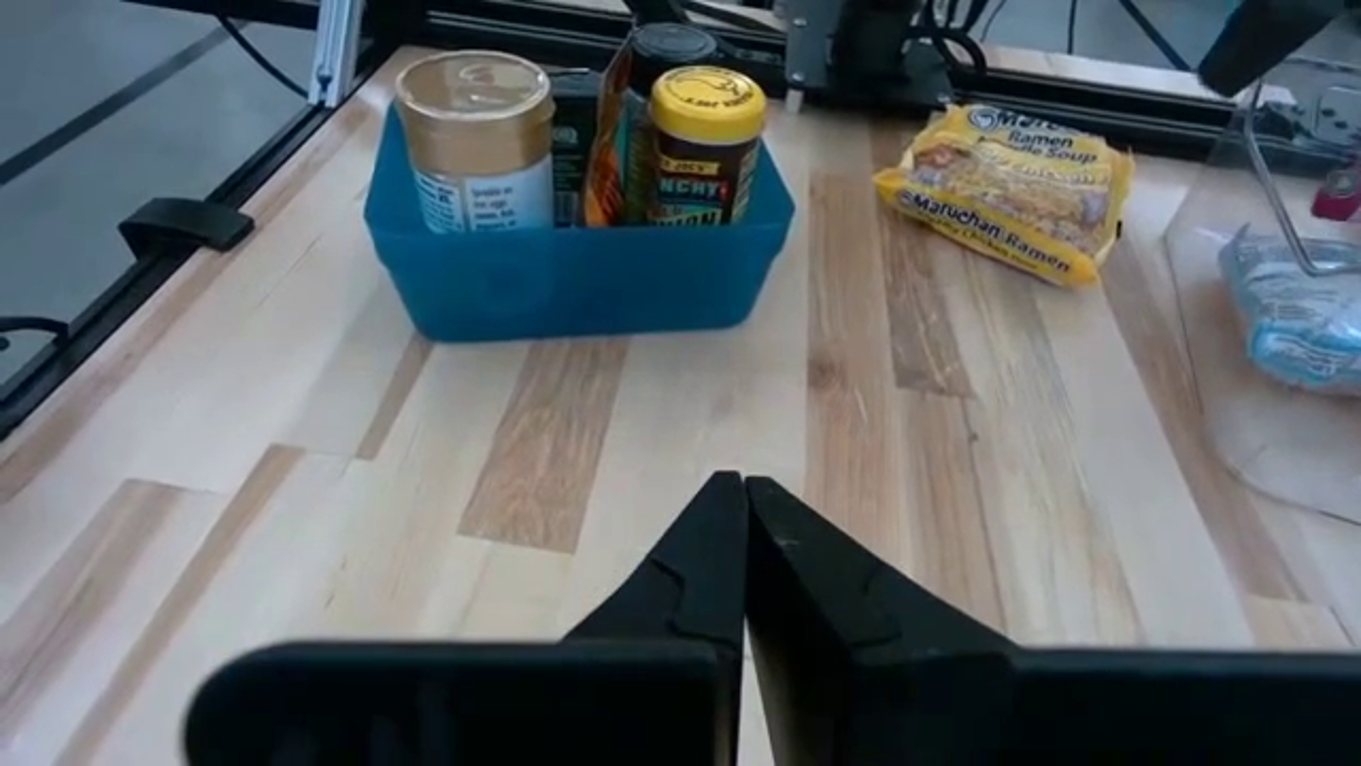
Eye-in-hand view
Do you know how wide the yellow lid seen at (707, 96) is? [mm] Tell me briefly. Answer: 46mm or so.
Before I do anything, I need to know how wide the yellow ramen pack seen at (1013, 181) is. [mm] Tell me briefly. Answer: About 127mm across.
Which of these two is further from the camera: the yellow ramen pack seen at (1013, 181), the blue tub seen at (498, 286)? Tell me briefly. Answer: the yellow ramen pack
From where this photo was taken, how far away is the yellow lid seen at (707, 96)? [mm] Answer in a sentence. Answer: The yellow lid seen at (707, 96) sits about 282mm away.
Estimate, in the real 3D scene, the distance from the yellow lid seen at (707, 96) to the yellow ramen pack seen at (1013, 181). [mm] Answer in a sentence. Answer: It comes to 213mm.
